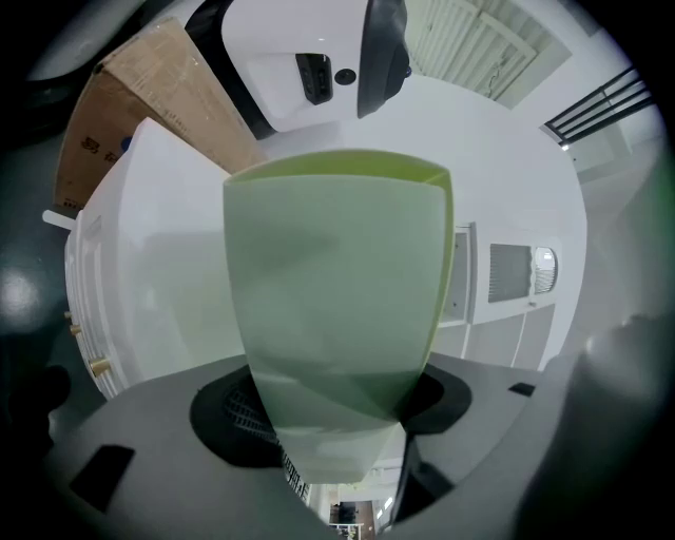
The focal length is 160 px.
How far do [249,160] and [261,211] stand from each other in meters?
0.387

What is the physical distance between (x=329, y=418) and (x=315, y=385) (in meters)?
0.028

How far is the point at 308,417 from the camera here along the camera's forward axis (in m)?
0.068

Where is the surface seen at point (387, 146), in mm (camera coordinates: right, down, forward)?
(247, -591, 627)

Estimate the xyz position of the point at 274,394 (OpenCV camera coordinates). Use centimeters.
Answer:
(-3.0, 6.3, 6.5)

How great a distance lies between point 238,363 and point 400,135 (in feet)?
3.215

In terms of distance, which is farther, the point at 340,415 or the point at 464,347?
the point at 464,347

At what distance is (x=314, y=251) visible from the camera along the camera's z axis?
0.050m

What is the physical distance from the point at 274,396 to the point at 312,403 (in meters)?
0.019

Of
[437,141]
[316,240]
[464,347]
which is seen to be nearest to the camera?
[316,240]

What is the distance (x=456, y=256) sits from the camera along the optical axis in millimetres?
430

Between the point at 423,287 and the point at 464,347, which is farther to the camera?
the point at 464,347

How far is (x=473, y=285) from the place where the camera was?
0.375 meters

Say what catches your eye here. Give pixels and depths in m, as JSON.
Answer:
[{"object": "folder", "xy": [338, 285], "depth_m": 0.053}]

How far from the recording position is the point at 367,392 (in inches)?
2.48

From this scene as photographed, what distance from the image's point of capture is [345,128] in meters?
0.626

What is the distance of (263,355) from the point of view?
0.060m

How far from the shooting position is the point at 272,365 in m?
0.061
